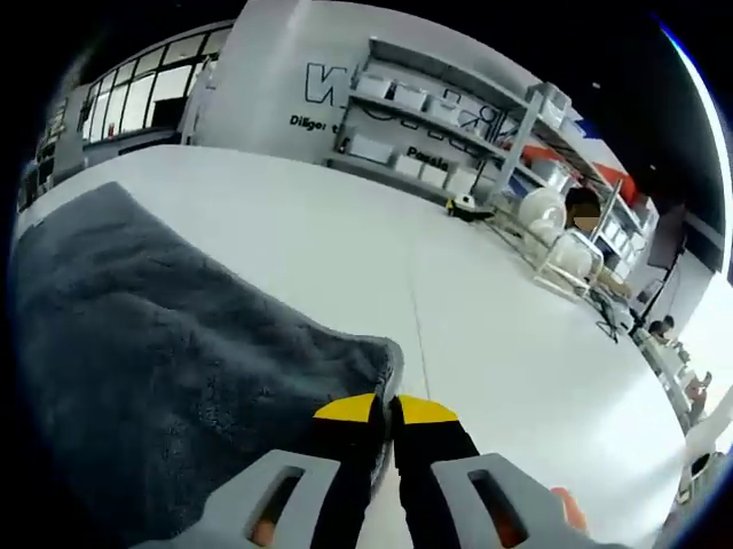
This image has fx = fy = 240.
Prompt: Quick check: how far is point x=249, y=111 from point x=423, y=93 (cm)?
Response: A string stretched from point x=249, y=111 to point x=423, y=93 would measure 174.7 centimeters.

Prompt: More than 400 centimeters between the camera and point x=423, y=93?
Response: No

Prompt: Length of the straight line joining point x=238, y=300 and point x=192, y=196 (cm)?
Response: Point x=238, y=300 and point x=192, y=196 are 31.2 centimeters apart.

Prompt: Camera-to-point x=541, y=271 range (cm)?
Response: Point x=541, y=271 has a depth from the camera of 52.8 centimeters.

